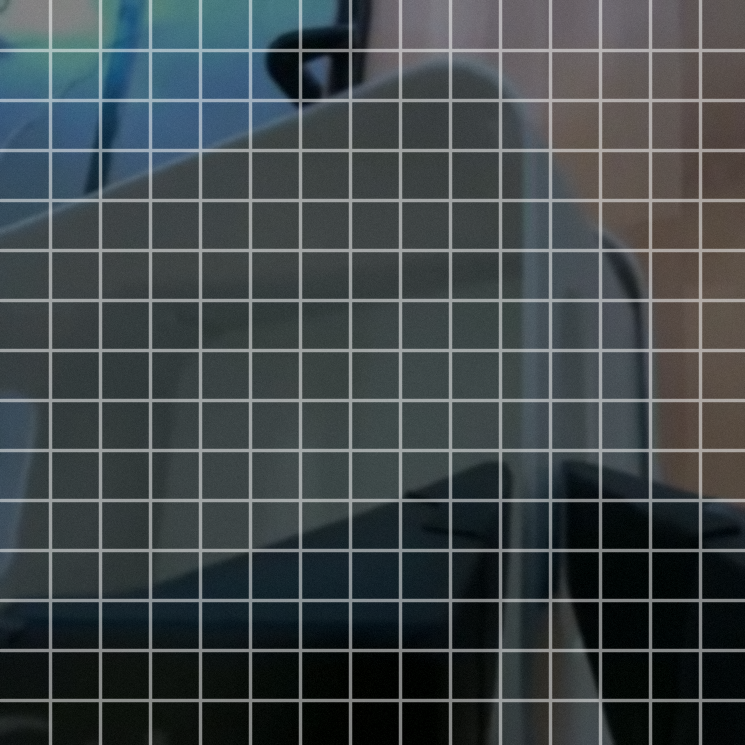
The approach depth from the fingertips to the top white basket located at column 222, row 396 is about 16cm.
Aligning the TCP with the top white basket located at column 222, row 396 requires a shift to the left.
